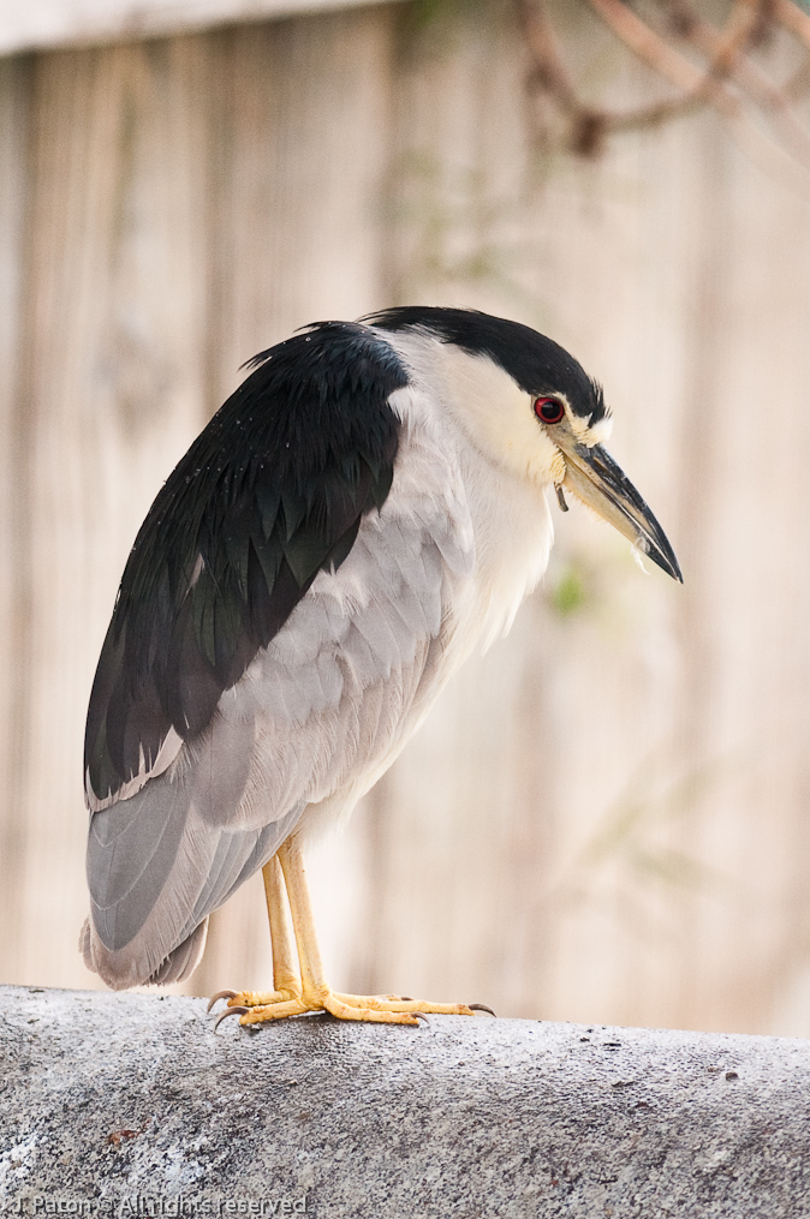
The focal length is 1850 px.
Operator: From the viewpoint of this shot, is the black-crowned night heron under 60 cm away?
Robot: no
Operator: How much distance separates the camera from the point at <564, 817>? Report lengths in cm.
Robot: It's about 120.6 cm away.
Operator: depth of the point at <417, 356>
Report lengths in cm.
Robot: 93.4 cm.
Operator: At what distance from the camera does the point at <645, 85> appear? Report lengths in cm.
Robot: It's roughly 117.0 cm from the lens.
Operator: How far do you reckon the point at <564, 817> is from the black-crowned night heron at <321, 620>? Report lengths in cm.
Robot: Approximately 37.5 cm.
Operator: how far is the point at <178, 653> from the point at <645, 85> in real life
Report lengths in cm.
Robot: I'd say 52.6 cm.
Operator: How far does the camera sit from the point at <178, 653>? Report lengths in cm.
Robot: Close to 88.1 cm.
